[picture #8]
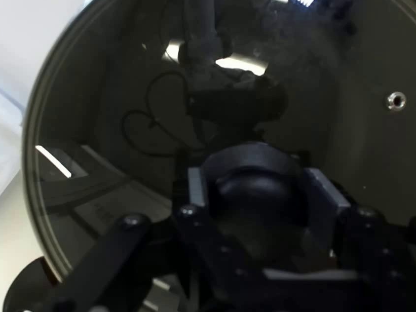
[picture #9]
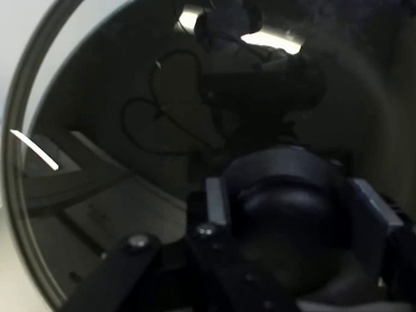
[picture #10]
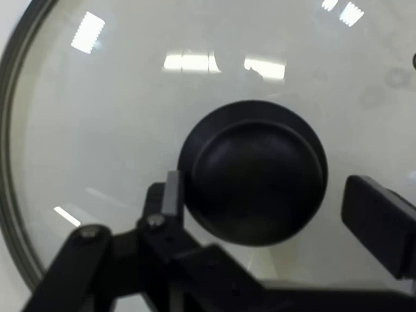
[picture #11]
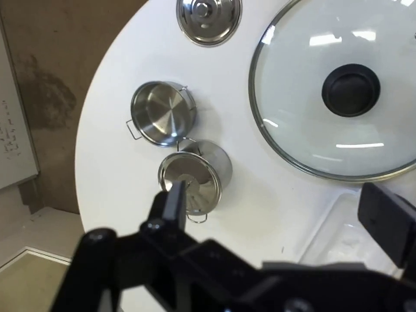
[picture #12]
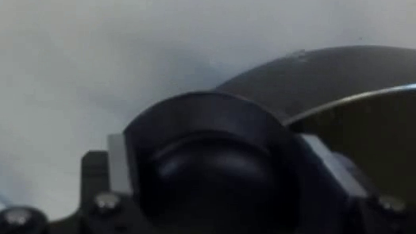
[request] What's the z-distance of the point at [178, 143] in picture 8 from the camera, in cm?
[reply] 21.4 centimetres.
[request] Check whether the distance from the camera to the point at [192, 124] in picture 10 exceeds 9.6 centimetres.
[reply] Yes.
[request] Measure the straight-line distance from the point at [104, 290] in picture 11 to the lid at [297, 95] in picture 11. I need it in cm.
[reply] 38.3 centimetres.
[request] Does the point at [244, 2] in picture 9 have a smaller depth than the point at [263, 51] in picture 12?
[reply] Yes.
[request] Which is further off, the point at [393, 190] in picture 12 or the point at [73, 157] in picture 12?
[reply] The point at [73, 157] in picture 12.
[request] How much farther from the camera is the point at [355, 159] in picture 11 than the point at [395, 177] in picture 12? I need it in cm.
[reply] 20.1 centimetres.
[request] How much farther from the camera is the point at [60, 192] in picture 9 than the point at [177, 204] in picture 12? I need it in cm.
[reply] 6.4 centimetres.
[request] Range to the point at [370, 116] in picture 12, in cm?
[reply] 20.9 centimetres.
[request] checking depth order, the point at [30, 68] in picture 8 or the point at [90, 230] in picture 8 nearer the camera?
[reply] The point at [90, 230] in picture 8.
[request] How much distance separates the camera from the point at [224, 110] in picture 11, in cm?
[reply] 47.0 centimetres.
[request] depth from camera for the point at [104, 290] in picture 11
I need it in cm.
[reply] 8.5 centimetres.
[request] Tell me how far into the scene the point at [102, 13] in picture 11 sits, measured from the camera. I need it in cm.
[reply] 135.1 centimetres.
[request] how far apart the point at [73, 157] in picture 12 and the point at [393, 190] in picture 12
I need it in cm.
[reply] 17.2 centimetres.
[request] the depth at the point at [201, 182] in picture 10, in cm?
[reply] 15.6 centimetres.
